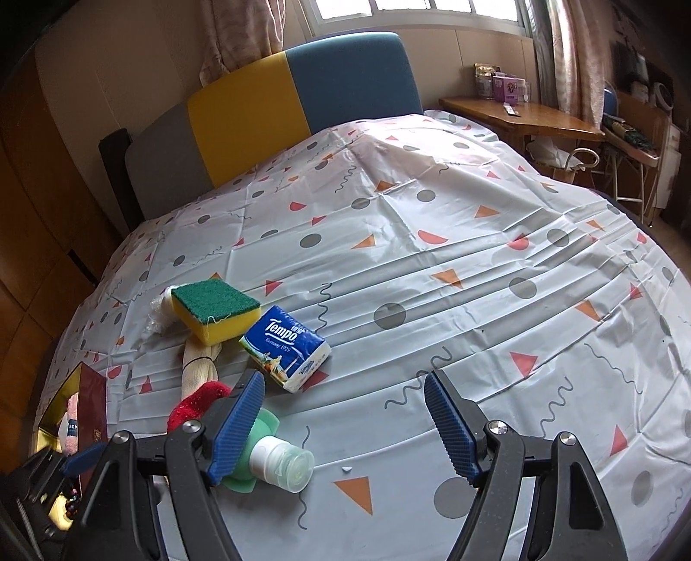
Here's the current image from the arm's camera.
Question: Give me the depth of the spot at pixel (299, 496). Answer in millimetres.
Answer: 159 mm

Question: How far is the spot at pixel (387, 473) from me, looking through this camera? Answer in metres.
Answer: 0.159 m

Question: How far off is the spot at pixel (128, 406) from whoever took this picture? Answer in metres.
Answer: 0.240 m

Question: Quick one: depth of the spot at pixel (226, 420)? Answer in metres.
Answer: 0.078 m

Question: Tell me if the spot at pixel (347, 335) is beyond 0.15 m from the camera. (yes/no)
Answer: yes

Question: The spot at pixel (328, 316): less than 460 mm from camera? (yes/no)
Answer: yes

